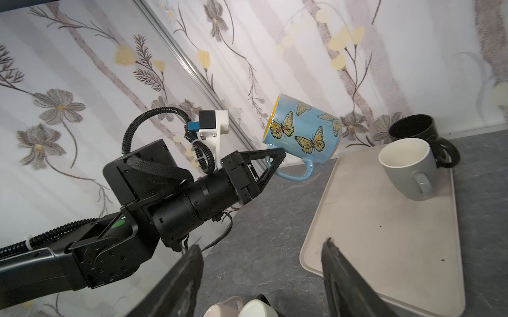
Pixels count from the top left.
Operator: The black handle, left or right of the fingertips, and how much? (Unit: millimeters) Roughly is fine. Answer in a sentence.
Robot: To line the gripper up with the black handle, it needs to move 346 millimeters right.
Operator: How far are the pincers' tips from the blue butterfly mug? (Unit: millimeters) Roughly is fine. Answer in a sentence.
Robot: Measured at the fingertips, my distance to the blue butterfly mug is 216 millimeters.
